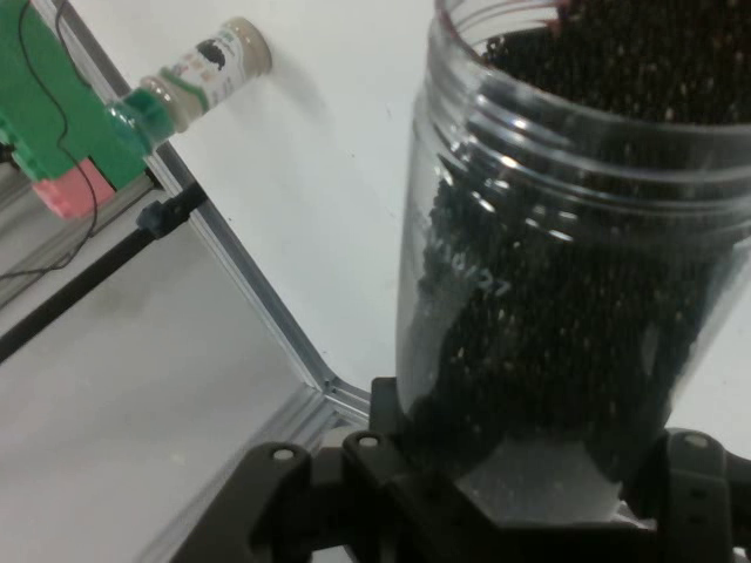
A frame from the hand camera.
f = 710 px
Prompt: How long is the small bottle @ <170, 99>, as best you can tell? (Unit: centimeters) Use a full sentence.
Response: Physically, the small bottle @ <170, 99> is about 10.8 centimeters in length.

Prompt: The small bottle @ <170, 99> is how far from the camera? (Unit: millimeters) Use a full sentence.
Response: The estimated depth of the small bottle @ <170, 99> from the camera is 420 millimeters.

